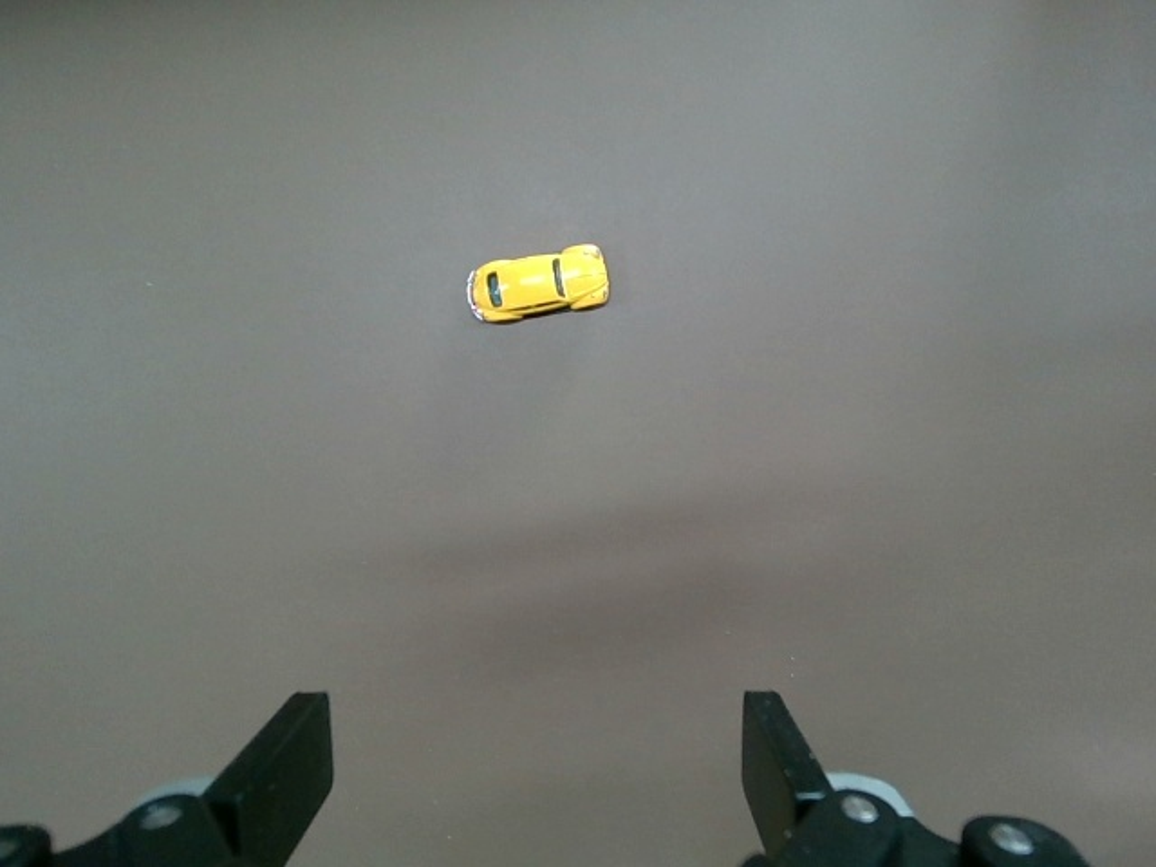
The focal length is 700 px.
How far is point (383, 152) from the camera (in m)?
0.545
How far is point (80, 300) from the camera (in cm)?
55.8
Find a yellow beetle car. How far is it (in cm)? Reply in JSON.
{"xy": [508, 289], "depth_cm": 52.7}
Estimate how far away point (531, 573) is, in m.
0.589
